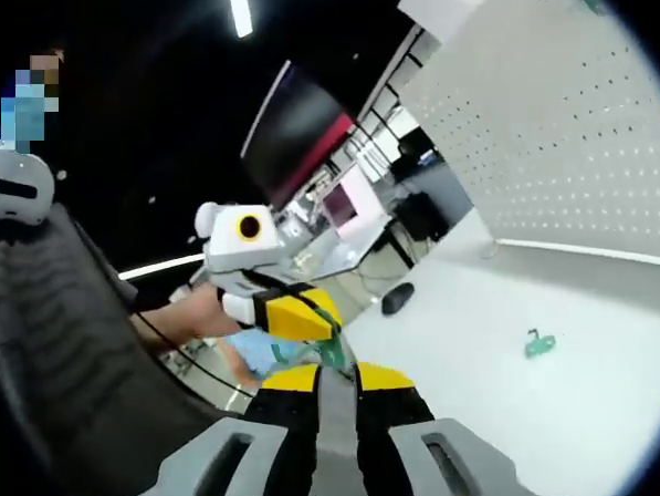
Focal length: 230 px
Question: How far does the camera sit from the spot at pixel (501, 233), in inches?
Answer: ~15.3 inches

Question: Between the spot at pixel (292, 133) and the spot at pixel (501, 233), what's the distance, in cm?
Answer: ~71.4 centimeters

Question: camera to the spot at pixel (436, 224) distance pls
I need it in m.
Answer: ~2.498 meters

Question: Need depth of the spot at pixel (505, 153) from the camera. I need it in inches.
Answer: ~10.3 inches

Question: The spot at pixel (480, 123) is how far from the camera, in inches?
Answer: ~10.5 inches

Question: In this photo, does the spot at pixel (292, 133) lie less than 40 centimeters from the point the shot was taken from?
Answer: Nope

